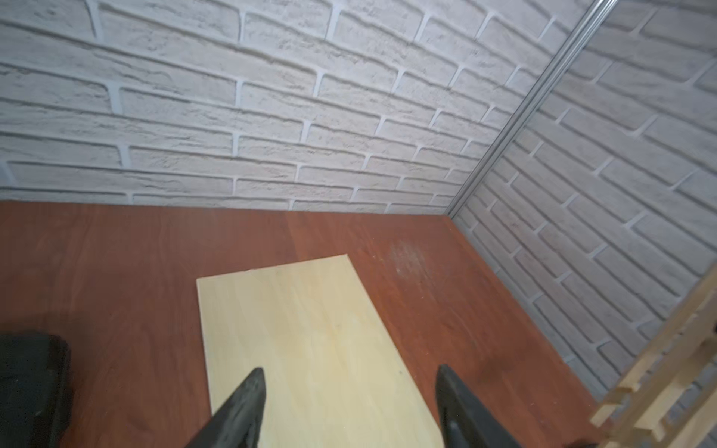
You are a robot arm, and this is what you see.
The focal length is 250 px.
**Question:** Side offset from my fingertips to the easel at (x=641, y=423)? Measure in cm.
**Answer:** From here, 30 cm right.

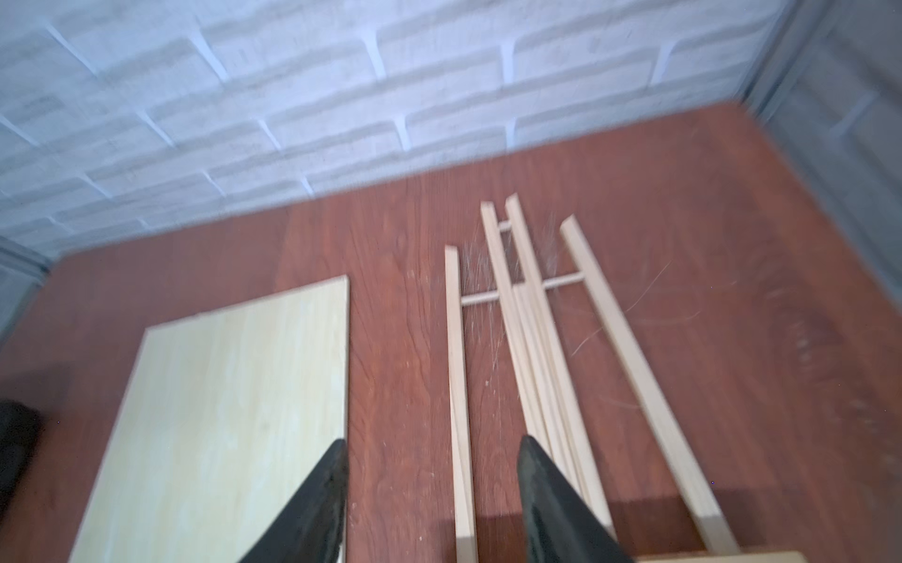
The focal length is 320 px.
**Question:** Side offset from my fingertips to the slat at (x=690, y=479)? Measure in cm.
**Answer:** From here, 18 cm right.

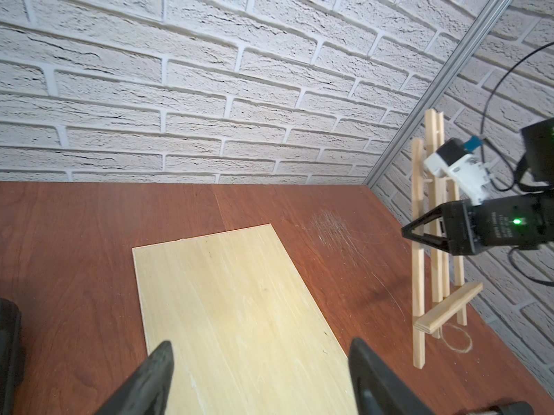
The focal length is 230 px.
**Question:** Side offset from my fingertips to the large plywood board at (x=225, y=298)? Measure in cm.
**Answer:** From here, 7 cm left.

